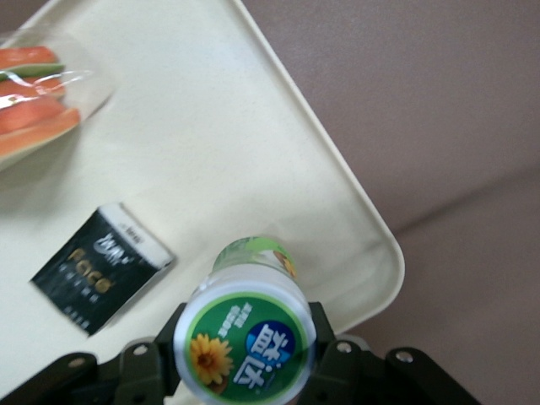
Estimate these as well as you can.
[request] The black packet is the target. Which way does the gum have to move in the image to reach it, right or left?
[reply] left
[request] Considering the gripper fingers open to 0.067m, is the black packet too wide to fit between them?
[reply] no
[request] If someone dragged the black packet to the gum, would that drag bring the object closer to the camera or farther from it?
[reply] closer
